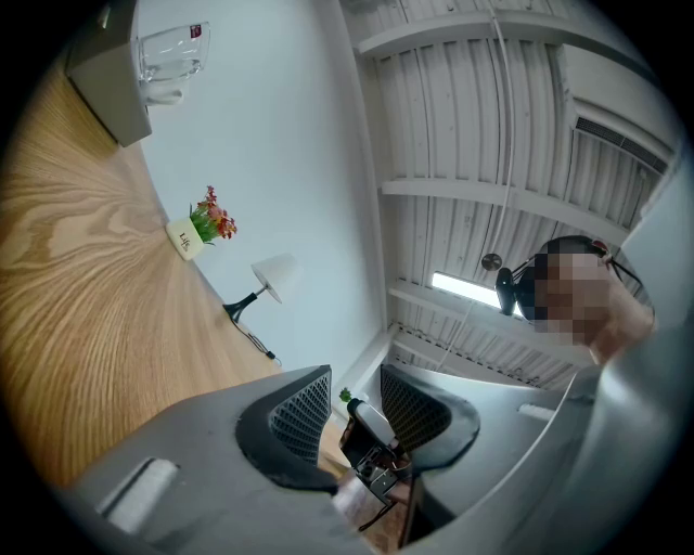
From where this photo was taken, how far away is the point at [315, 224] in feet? 4.8 ft.
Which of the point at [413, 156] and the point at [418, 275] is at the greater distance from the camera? The point at [418, 275].
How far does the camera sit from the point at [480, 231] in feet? 5.2 ft.
